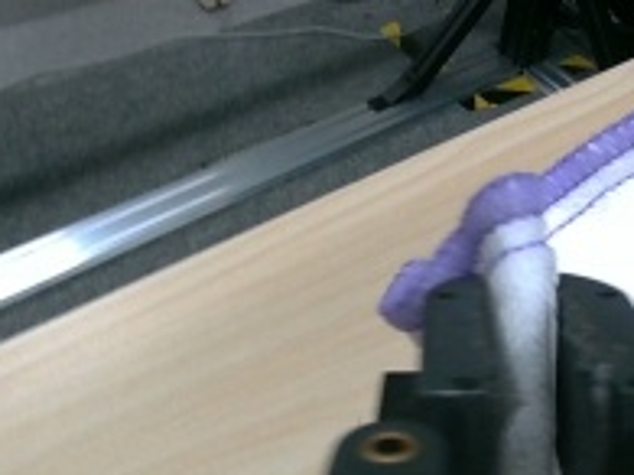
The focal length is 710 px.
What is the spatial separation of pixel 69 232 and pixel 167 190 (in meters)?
0.158

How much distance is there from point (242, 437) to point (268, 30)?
1326mm

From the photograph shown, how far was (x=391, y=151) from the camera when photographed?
1.282m

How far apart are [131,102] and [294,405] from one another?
1162 millimetres

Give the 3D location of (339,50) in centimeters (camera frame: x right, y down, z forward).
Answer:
(5.3, -37.6, 146.5)

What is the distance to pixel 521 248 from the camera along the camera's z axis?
3.83 inches

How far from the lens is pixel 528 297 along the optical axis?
0.093 meters

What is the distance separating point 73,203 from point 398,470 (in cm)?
121.4

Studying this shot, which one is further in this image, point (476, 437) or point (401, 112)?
point (401, 112)

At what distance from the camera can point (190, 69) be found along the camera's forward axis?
1.428 metres

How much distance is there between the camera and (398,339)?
1.020 ft

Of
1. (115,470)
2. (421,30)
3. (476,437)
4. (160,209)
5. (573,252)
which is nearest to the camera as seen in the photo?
(476,437)

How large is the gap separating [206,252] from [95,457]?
0.344ft

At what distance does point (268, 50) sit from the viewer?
1467 mm

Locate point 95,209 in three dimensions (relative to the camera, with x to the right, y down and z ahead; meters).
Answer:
(-0.338, -0.041, 1.205)

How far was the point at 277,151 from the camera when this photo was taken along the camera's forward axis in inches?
50.08

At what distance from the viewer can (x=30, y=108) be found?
1360 millimetres

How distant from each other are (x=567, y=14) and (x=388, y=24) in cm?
37.7

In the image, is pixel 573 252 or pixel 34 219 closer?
pixel 573 252

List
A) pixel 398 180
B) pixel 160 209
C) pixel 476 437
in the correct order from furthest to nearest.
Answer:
pixel 160 209
pixel 398 180
pixel 476 437

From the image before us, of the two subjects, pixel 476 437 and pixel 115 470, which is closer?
pixel 476 437

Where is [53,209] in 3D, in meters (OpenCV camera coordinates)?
(-0.399, -0.040, 1.206)

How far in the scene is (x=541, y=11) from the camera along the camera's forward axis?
4.317ft
